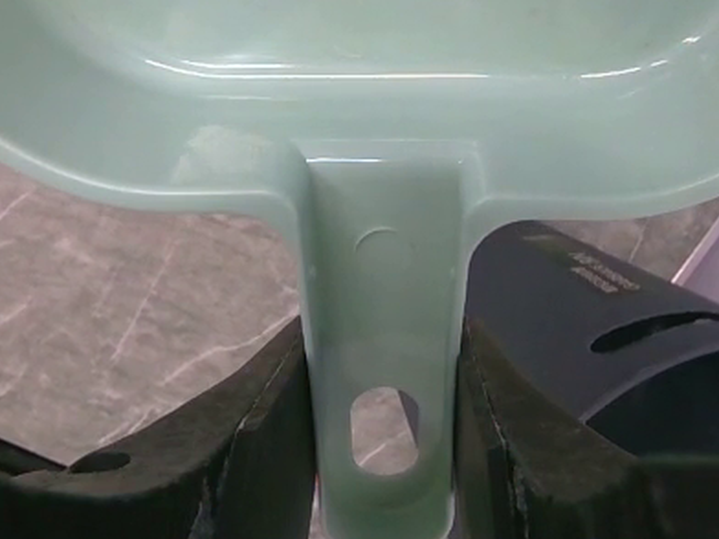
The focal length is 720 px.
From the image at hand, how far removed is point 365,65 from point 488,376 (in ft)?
0.18

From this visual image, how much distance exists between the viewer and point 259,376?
11.0 cm

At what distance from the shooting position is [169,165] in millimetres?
107

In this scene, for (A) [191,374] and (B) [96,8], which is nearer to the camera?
(B) [96,8]

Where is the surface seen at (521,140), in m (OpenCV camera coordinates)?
(0.026, -0.020, 0.112)

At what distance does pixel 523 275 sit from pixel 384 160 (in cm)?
27.4

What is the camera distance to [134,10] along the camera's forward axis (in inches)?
4.61

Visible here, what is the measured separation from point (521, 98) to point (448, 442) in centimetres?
6.2

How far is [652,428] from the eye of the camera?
1.375ft

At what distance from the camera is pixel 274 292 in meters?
0.47

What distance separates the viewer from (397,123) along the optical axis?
114 millimetres

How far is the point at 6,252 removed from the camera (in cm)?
43.5

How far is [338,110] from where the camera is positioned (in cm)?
11.7

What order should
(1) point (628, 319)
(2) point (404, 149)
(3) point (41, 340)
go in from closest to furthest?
(2) point (404, 149)
(1) point (628, 319)
(3) point (41, 340)

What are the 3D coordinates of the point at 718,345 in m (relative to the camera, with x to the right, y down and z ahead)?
(0.130, 0.028, 0.254)

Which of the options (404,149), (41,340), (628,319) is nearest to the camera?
(404,149)

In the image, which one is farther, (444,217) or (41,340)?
(41,340)

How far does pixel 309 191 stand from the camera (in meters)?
0.11

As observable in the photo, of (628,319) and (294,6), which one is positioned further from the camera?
(628,319)

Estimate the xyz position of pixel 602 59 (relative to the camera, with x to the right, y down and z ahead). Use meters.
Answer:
(0.040, -0.035, 0.115)

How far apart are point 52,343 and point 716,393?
392 mm

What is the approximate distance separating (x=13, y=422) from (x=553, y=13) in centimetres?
45.4
